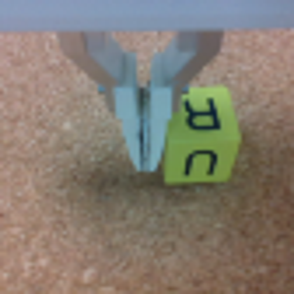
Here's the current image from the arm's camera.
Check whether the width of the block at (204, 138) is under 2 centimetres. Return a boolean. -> False
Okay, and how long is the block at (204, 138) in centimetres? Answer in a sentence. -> Along its longest axis, the block at (204, 138) measures 4.5 centimetres.
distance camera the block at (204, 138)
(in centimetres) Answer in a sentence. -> The depth at the block at (204, 138) is 16.1 centimetres.
